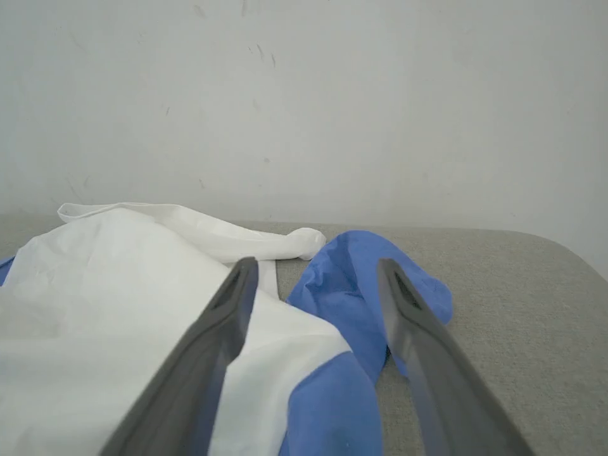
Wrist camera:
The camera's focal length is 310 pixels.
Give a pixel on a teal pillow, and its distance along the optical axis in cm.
I'd need a view that shows the teal pillow, and this one doesn't.
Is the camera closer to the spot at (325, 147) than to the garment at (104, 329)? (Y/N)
N
